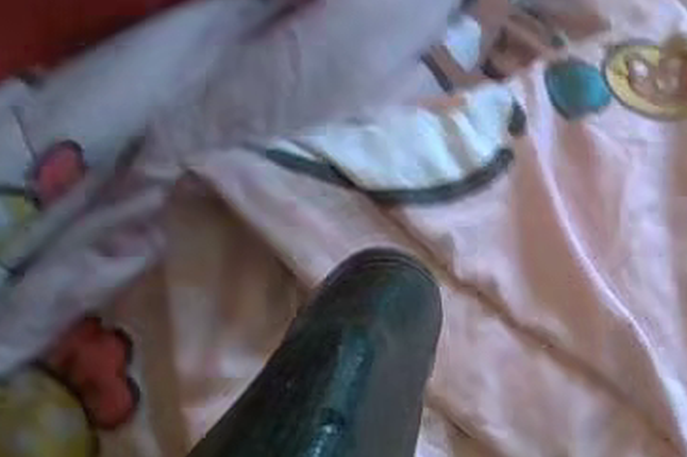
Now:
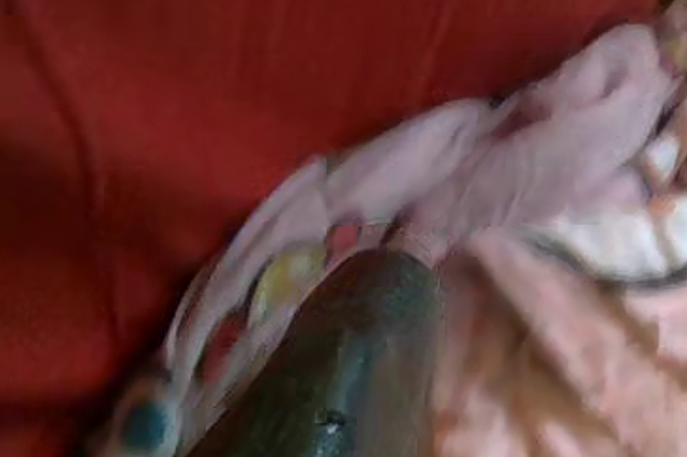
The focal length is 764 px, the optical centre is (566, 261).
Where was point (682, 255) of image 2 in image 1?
[479, 155]
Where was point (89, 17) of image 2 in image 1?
out of view
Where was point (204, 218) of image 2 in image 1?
out of view
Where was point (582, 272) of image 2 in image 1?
[352, 187]
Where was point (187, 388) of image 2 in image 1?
out of view
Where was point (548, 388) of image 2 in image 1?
hidden
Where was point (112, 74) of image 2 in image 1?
out of view
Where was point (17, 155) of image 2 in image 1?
out of view
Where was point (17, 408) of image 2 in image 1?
out of view
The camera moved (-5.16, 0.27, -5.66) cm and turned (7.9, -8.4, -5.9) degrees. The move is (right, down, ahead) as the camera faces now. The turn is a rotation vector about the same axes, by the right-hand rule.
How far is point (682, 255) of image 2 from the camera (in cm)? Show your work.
In image 1: (479, 155)
Lens distortion: small
Without the rotation = (479, 155) rotated by (-7.9, 8.4, 5.9) degrees = (597, 259)
Shift in x = 597 − 682 = -85 px
Pixels from centre = 597 − 566 = 31 px
Depth = (focal length × move right − pixels from centre × move ahead) / shift = (764 × (-5.16) − 31 × (-5.66)) / (-85) = (-3942.24 − (-175.46)) / (-85) = -3766.78 / (-85) = 44.3 cm
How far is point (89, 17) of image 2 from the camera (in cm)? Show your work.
In image 1: out of view, so can't triangulate
Depth by eye ≈ 25.4 cm
